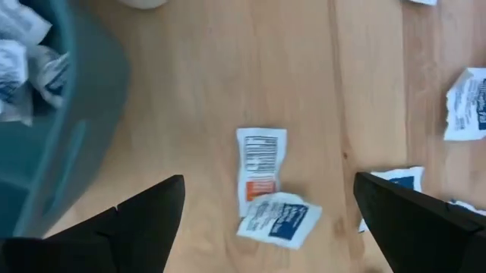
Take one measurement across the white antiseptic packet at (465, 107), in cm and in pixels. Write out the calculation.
True span ~ 4.8 cm
Endpoints: (465, 70), (465, 140)
Apparent span = 140 - 70 = 70 px
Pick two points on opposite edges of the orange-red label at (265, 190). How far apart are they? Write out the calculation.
True span ~ 2.1 cm
Endpoints: (247, 191), (276, 190)
Apparent span = sqrt((276 - 247)**2 + (191 - 190)**2) = 29 px
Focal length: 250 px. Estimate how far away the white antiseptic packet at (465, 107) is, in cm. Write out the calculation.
Depth = focal length * true span / apparent span = 250 * 4.8 / 70 = 17.1 cm
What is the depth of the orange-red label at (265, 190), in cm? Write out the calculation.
Depth = focal length * true span / apparent span = 250 * 2.1 / 29 = 18.1 cm
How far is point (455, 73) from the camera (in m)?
0.161
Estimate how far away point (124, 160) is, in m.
0.165
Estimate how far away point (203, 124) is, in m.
0.162
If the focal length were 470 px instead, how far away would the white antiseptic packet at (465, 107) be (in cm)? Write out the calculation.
Depth = focal length * true span / apparent span = 470 * 4.8 / 70 = 32.2 cm
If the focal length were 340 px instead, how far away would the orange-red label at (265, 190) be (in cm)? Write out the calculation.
Depth = focal length * true span / apparent span = 340 * 2.1 / 29 = 24.6 cm
